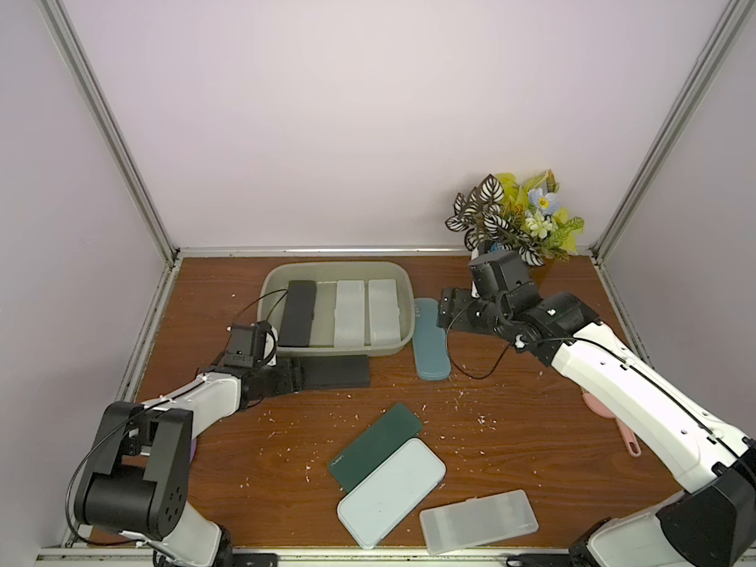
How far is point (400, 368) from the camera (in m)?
1.009
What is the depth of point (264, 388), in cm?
81.5
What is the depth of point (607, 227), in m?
1.193
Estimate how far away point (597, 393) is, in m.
0.503
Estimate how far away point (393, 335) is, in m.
1.022
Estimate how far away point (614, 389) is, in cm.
48.1
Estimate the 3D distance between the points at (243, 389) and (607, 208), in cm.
98.9
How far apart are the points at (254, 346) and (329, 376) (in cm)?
24.2
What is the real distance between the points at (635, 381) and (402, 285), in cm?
67.1
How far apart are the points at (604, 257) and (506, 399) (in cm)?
56.4
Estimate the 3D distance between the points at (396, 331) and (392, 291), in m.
0.121
